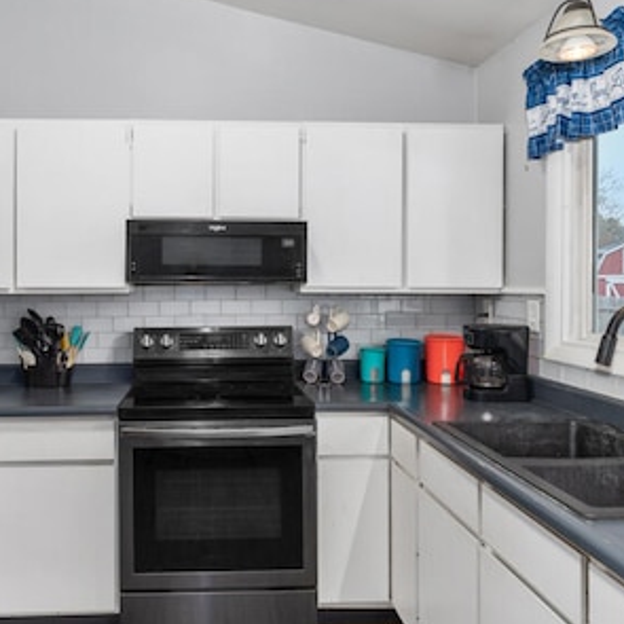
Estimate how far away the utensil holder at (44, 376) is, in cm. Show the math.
Endpoints: (21, 373), (73, 373)
Physical span ≈ 22.1 cm
Span in pixels = 73 - 21 = 52 px
Focal length ≈ 730 px
Distance from the camera = focal length * physical span / span in pixels = 730 * 22.1 / 52 = 310.3 cm
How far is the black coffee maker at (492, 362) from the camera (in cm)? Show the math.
Endpoints: (495, 323), (495, 401)
Physical span ≈ 29.4 cm
Span in pixels = 401 - 323 = 78 px
Distance from the camera = focal length * physical span / span in pixels = 730 * 29.4 / 78 = 275.2 cm
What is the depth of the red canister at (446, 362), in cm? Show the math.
Endpoints: (444, 332), (444, 385)
Physical span ≈ 22.5 cm
Span in pixels = 385 - 332 = 53 px
Distance from the camera = focal length * physical span / span in pixels = 730 * 22.5 / 53 = 309.9 cm
